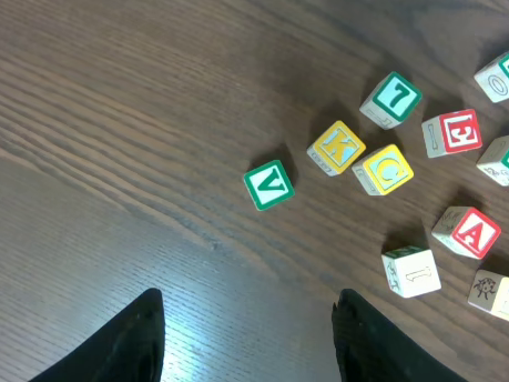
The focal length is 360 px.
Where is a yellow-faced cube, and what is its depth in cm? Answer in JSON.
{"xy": [336, 149], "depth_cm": 27.1}
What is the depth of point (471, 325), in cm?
29.5
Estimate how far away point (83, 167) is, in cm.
30.0
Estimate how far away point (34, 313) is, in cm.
29.4
